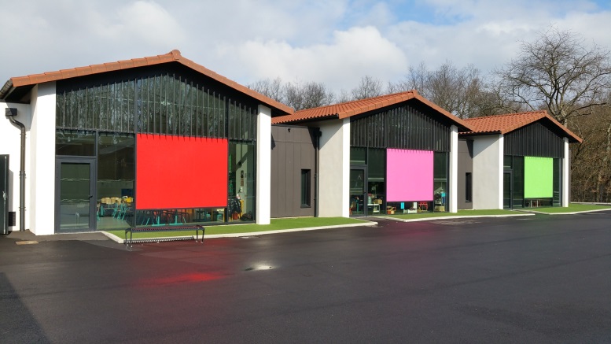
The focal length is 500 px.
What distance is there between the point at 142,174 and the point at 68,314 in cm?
957

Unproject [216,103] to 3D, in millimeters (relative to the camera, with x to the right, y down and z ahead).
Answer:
(-2962, -2281, 16719)

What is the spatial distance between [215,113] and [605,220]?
55.1ft

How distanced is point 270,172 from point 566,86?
102ft

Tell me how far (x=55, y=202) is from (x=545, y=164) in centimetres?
2535

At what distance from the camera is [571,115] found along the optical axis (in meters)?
39.6

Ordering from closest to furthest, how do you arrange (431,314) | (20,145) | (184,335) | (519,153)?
(184,335) < (431,314) < (20,145) < (519,153)

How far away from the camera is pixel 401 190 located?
22422 mm

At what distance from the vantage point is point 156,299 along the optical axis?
7012mm

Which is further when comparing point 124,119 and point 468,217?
point 468,217

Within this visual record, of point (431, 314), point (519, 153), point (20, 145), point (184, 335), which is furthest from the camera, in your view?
point (519, 153)

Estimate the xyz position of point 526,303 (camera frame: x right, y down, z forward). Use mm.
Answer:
(3114, 1850, 7066)

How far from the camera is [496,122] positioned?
27.7 m

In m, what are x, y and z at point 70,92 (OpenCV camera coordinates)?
(-6.71, -2.27, 14.31)

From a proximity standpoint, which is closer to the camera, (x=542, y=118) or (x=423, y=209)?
(x=423, y=209)

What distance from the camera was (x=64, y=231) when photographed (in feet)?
46.9

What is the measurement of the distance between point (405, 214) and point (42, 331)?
18293 mm

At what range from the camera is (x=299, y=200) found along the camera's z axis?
20609 millimetres

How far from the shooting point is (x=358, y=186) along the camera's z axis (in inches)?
833

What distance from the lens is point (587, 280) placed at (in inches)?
340

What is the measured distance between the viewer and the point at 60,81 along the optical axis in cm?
1410

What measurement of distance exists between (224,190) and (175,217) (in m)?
1.85
